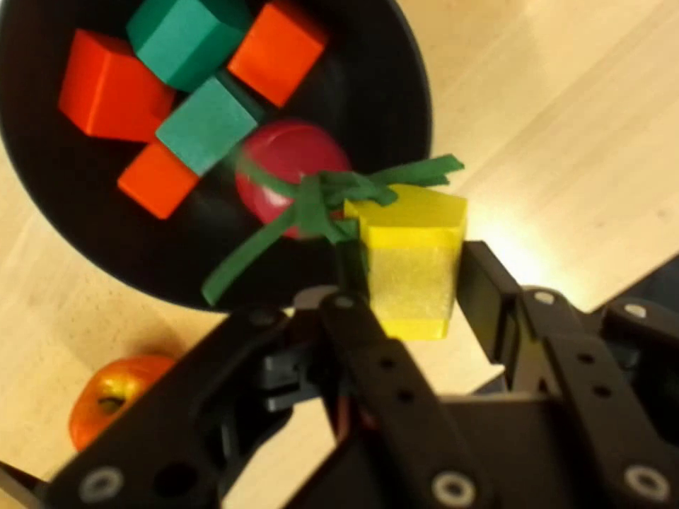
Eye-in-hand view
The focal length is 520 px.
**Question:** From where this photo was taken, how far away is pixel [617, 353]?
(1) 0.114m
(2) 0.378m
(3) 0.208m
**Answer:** (1) 0.114m

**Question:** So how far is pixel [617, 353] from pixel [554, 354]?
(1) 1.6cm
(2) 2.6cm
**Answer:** (2) 2.6cm

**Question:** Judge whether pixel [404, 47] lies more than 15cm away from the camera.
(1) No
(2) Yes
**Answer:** (2) Yes

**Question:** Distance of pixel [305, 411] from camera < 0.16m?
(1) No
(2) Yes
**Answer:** (1) No

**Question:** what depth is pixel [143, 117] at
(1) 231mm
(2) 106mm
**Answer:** (1) 231mm

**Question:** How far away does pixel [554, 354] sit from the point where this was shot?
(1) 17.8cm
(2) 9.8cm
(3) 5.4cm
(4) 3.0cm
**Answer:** (2) 9.8cm

